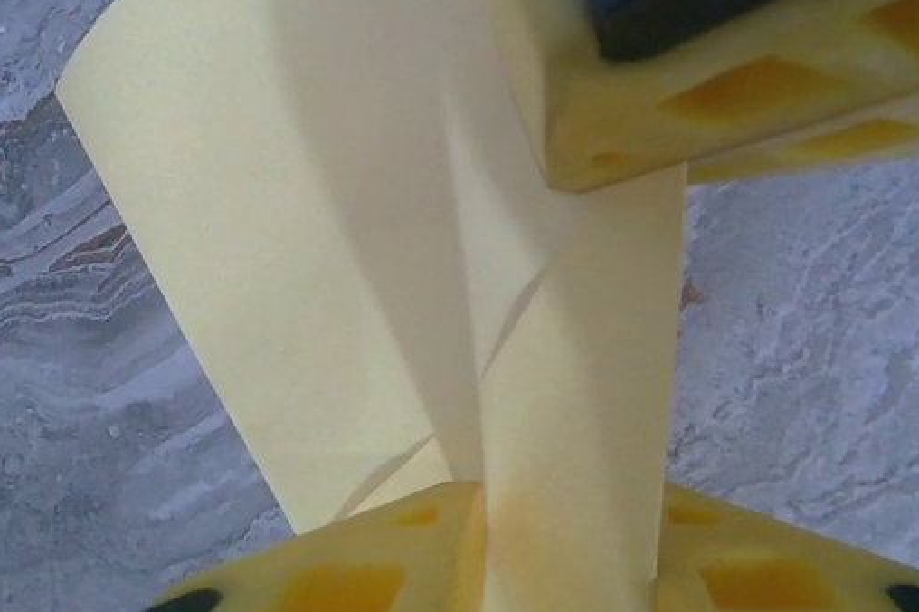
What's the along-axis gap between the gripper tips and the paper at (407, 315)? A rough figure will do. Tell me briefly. Around 0.03 metres to go.
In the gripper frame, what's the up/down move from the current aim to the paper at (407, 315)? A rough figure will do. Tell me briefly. Just 0.01 metres up.
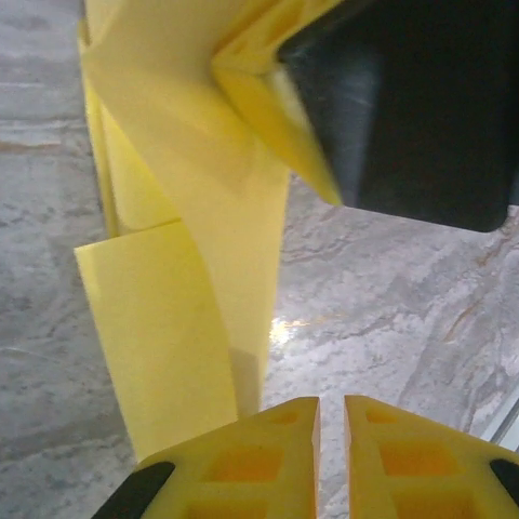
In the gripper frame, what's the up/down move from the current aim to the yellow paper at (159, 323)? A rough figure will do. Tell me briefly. Just 0.02 metres up.
